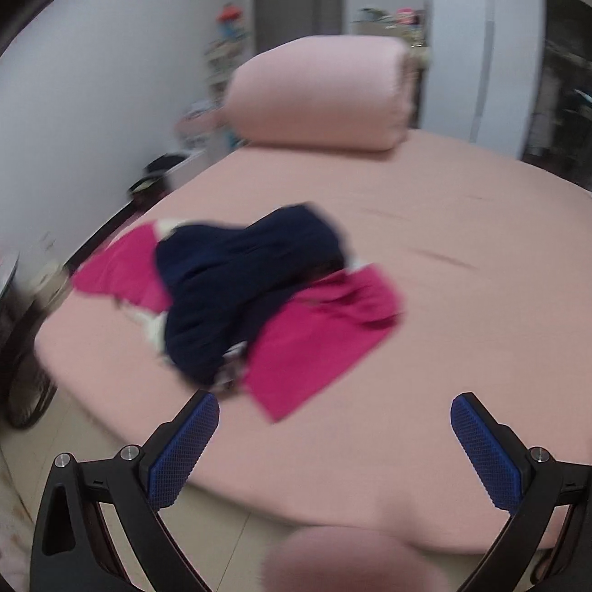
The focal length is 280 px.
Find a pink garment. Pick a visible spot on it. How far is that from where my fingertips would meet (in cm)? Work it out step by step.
Where the fingertips would meet: at (334, 380), depth ≈ 13.1 cm
Pink garment: at (327, 327), depth ≈ 32.8 cm
Forward = object depth - fingertip depth = 32.8 - 13.1 = 19.7 cm
Right of the fingertips ≈ -0.9 cm
Down from the fingertips ≈ -1.1 cm
Total distance = √(forward² + right² + down²) = √(19.7² + (-0.9)² + (-1.1)²) = 19.8 cm
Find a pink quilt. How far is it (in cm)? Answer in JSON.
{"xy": [526, 298], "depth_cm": 39.2}
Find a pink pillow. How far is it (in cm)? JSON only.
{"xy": [332, 91], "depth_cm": 60.5}
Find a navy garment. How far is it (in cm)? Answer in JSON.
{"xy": [228, 280], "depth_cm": 29.9}
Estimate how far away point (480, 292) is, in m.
0.399
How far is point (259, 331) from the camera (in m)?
0.305
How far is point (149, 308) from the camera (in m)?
0.347
